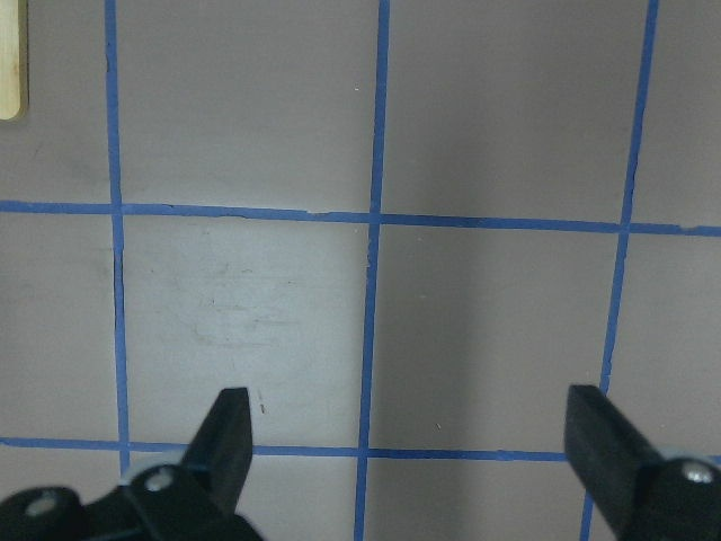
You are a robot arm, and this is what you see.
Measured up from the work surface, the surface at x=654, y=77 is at 0 millimetres.
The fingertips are 338 millimetres off the work surface.
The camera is 487 millimetres above the work surface.
